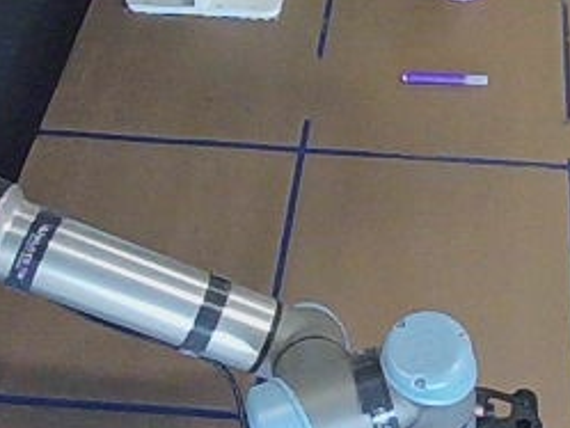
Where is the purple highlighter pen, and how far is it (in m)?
(452, 78), 1.327 m
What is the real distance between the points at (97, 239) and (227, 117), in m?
0.546
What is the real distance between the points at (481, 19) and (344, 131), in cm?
32.4
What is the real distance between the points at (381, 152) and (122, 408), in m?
0.496
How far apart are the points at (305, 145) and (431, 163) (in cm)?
19.0
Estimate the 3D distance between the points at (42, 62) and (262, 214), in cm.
57.7
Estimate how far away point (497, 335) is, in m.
1.085
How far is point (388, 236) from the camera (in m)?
1.166
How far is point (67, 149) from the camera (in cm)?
125.4
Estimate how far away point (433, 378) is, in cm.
67.6
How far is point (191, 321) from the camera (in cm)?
77.9
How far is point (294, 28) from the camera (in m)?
1.398
